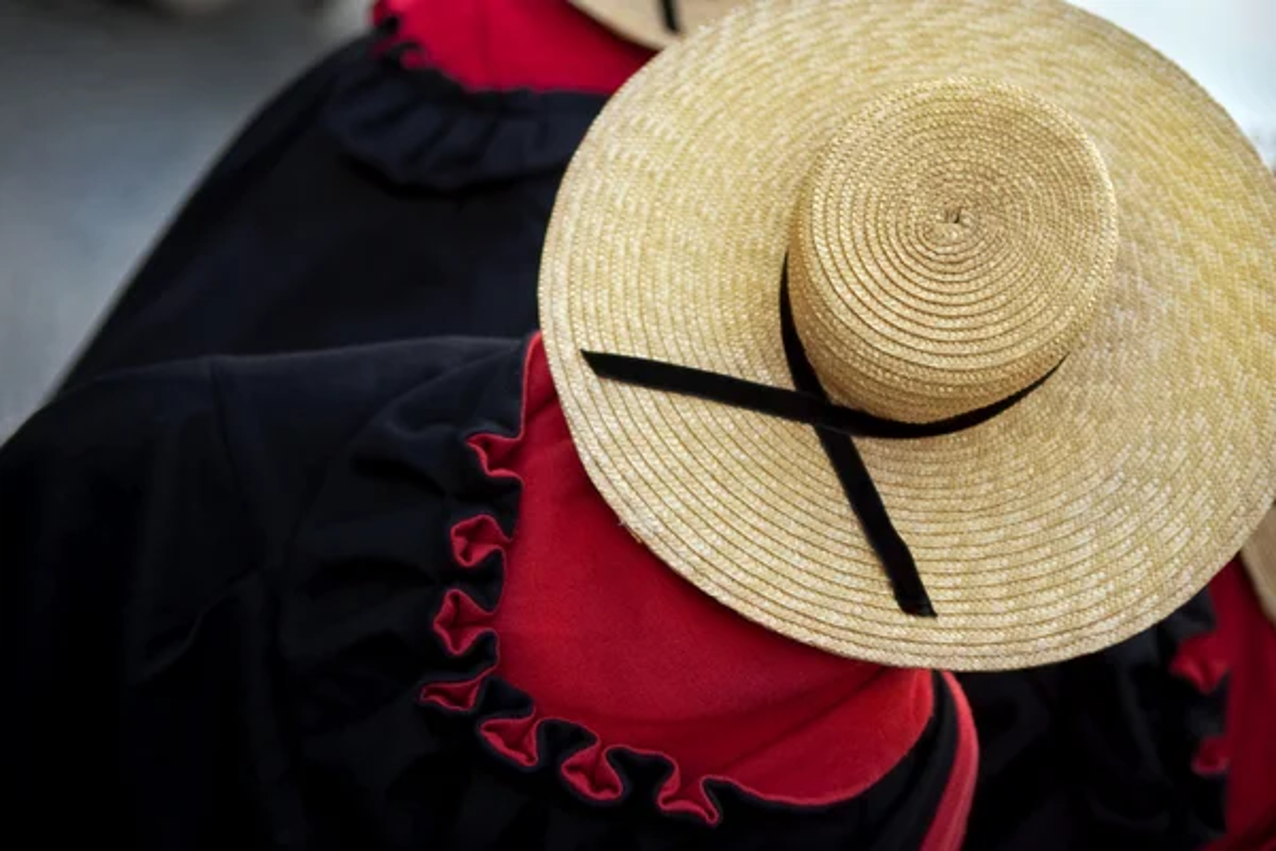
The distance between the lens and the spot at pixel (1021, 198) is 39.7 in.
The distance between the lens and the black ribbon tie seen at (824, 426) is 40.6 in.
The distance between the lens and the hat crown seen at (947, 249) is 39.7 in.
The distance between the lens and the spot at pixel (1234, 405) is 40.3 in.
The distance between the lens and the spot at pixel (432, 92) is 59.9 in.
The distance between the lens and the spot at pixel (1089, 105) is 42.4 in.
